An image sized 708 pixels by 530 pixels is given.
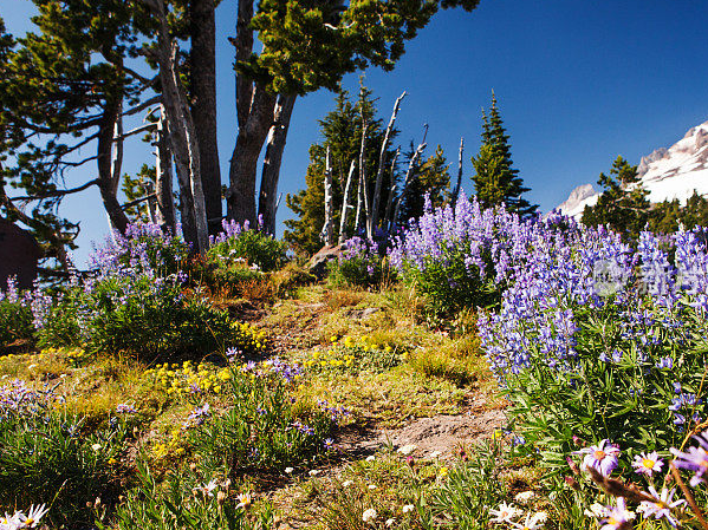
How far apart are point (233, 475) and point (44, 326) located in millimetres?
5272

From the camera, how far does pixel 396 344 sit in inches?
211

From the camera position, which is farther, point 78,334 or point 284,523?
point 78,334

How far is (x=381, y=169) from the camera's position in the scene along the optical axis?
16925 millimetres

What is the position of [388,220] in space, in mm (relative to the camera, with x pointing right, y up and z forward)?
(1627, 2014, 18869)

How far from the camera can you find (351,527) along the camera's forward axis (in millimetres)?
2172

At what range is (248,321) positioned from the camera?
22.5 ft

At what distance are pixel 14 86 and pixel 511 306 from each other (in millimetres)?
14278

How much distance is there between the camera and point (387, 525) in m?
2.09

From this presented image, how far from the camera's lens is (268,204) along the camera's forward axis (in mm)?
13677

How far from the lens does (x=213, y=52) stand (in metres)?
13.0

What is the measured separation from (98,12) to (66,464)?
11.8m

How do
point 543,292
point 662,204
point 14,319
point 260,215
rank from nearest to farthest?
point 543,292, point 14,319, point 260,215, point 662,204

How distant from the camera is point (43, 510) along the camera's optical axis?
195cm

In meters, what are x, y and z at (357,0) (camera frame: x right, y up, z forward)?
(0.13, 6.47, 10.38)

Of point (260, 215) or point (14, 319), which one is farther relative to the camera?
point (260, 215)

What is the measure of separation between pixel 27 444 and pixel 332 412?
2.04 m

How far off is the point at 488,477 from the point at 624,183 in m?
45.6

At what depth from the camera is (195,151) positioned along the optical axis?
10.3 m

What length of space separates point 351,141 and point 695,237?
2507 cm

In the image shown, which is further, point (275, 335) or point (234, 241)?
point (234, 241)

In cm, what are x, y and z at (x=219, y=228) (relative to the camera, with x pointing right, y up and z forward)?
(-401, 108, 1287)

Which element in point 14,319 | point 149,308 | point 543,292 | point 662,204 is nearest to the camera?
point 543,292
